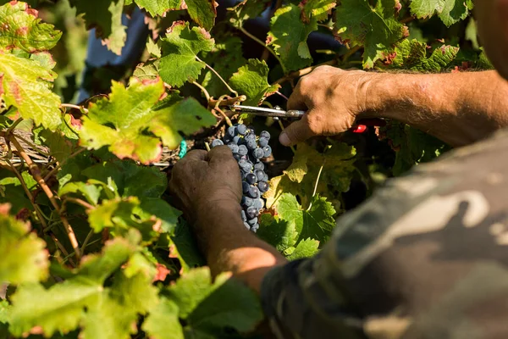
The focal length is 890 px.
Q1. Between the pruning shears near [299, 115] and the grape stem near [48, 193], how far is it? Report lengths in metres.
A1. Just about 0.342 metres.

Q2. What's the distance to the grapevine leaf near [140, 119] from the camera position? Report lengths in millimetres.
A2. I'd say 922 millimetres.

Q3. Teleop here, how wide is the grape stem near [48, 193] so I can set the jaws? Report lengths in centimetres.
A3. Something like 0.7 centimetres.

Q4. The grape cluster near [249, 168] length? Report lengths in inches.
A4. Roughly 5.2 inches.

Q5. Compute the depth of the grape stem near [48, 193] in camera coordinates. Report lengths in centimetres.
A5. It's 95.8 centimetres away.

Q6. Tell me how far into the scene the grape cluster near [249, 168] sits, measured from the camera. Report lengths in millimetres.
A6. 1075 millimetres, roughly.

